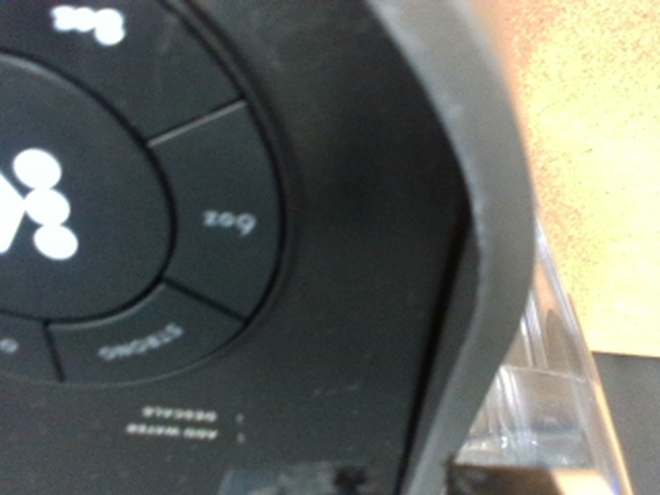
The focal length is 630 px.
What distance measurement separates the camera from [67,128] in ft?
0.230

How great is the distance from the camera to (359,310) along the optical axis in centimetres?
8.5

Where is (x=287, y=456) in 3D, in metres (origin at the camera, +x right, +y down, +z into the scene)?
(-0.009, 0.036, 0.107)

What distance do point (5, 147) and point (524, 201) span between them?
2.24 inches

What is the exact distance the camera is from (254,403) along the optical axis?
0.099m

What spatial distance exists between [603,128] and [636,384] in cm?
22.1

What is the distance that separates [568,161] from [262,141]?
384 millimetres

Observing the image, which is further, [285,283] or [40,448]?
[40,448]

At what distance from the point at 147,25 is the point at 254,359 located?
49 mm

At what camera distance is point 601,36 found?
36.5 centimetres

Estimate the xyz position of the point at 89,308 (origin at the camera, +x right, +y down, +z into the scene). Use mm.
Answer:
(-34, 8, 86)

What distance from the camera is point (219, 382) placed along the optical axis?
3.78 inches

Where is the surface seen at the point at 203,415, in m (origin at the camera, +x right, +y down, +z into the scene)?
(-0.022, 0.027, 0.101)

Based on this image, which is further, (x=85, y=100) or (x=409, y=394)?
(x=409, y=394)

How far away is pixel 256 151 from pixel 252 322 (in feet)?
0.089

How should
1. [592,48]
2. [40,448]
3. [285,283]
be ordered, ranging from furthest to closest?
1. [592,48]
2. [40,448]
3. [285,283]

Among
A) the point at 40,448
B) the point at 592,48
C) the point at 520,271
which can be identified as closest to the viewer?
the point at 520,271

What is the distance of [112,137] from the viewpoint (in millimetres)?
70

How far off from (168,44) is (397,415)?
64 mm

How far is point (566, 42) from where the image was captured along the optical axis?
36.9 cm

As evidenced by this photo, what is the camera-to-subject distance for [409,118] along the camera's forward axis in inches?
2.66

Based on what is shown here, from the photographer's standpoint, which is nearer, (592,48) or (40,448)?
(40,448)

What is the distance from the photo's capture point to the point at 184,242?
7.9cm
